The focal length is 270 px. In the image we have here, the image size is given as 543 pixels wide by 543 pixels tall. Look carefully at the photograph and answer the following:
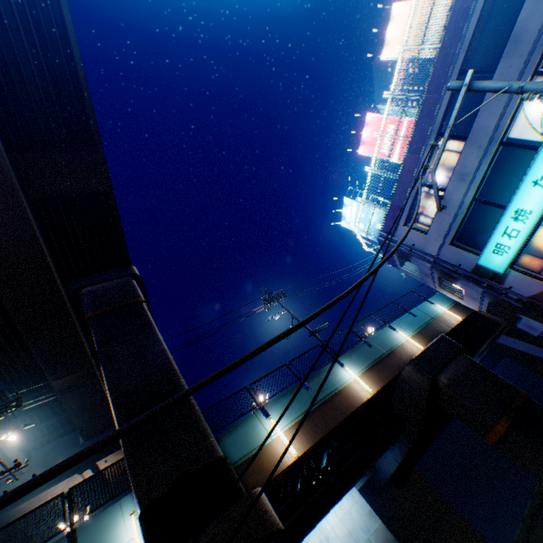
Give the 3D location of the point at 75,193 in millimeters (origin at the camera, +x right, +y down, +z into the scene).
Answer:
(-11452, -4596, 15898)

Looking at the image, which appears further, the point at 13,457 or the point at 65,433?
the point at 65,433

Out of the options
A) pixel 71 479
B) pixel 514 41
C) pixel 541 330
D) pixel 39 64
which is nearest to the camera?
pixel 514 41

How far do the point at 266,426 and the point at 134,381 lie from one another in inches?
252

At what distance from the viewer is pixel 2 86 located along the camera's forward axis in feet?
41.1

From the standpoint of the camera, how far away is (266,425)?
39.3ft

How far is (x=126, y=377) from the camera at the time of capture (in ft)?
41.6

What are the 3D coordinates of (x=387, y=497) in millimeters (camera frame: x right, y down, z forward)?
(8218, 16045, 19266)

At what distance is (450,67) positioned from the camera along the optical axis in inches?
538

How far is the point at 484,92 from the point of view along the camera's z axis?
5738 mm

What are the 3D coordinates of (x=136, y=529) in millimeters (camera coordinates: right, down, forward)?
(-4385, 8343, 8797)

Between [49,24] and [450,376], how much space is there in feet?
84.9

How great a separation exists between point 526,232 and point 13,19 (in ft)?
82.7

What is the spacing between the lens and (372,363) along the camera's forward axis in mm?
15297

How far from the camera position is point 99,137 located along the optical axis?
607 inches

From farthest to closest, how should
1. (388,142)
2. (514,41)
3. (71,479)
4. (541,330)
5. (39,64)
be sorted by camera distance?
1. (71,479)
2. (388,142)
3. (541,330)
4. (39,64)
5. (514,41)

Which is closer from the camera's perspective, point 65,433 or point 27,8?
point 27,8

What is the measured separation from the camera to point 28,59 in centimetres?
1270

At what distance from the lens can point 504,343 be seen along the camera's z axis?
1539 inches

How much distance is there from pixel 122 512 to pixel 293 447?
6407mm

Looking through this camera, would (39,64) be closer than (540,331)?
Yes

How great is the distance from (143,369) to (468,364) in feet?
55.8

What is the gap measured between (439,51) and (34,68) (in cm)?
1990
